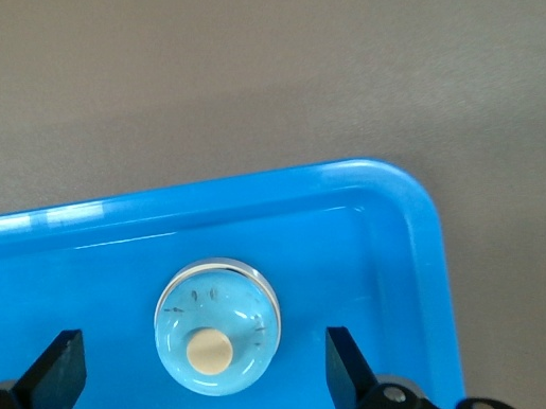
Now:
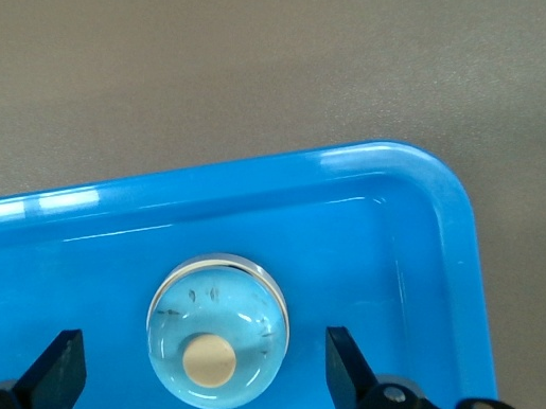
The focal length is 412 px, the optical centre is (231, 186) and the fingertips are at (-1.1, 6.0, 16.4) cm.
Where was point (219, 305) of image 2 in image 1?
[218, 303]
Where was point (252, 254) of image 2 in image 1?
[249, 258]
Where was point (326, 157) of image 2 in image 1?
[311, 173]
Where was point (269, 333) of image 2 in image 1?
[262, 327]
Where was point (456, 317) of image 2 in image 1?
[425, 312]
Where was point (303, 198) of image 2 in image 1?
[293, 208]
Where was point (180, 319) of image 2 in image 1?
[184, 316]
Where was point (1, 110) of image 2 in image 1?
[22, 131]
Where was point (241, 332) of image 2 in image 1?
[237, 326]
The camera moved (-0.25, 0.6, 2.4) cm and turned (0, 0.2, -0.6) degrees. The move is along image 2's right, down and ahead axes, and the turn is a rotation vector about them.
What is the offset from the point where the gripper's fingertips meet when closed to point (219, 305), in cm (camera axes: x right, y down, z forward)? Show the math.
Match in image 1: (218, 303)
Lens distortion: small
With the camera's turn undone = (218, 303) rotated by (0, -0.2, 0.6) degrees = (215, 303)
Shift in x = 215 − 219 = -4 px, too small to triangulate
Depth ≈ 16.4 cm
Right of the camera = (x − centre x) × depth ÷ focal length = (219 − 231) × 16.4 ÷ 412 = -0.5 cm
Down from the camera = (y − centre y) × depth ÷ focal length = (305 − 186) × 16.4 ÷ 412 = 4.7 cm
From the fingertips = (right, down, depth) − fingertips = (-0.5, 4.7, 16.4) − (-1.1, 6.0, 16.4) = (0.6, -1.3, 0.0) cm
Between the fingers? maybe
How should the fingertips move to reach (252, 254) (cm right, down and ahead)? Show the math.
Match in image 1: (249, 258)
Lens distortion: small
With the camera's turn undone = (249, 258) rotated by (0, -0.2, 0.6) degrees = (247, 258)
Shift in x = 247 − 252 = -5 px, too small to triangulate
Depth ≈ 19.5 cm
Right of the camera = (x − centre x) × depth ÷ focal length = (252 − 231) × 19.5 ÷ 412 = 1.0 cm
Down from the camera = (y − centre y) × depth ÷ focal length = (254 − 186) × 19.5 ÷ 412 = 3.2 cm
From the fingertips = (right, down, depth) − fingertips = (1.0, 3.2, 19.5) − (-1.1, 6.0, 16.4) = (2.1, -2.8, 3.1) cm
Between the fingers? no
